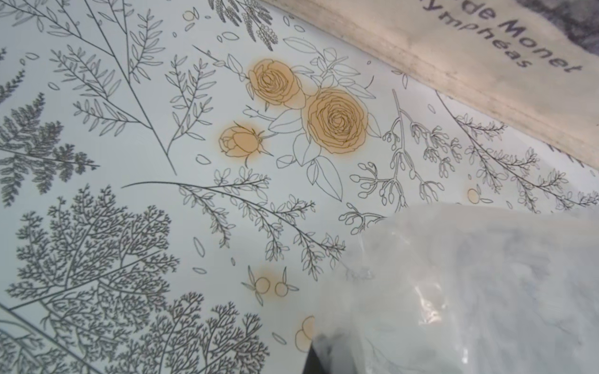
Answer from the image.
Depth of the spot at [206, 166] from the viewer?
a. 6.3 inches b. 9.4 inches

a.

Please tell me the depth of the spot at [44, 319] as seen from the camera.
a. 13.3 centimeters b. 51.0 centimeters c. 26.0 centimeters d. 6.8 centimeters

a.

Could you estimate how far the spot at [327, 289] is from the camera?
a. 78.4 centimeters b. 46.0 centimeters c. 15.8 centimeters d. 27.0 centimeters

c.

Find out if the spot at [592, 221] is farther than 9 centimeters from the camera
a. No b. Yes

b.

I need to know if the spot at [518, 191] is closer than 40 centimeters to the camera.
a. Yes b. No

a.

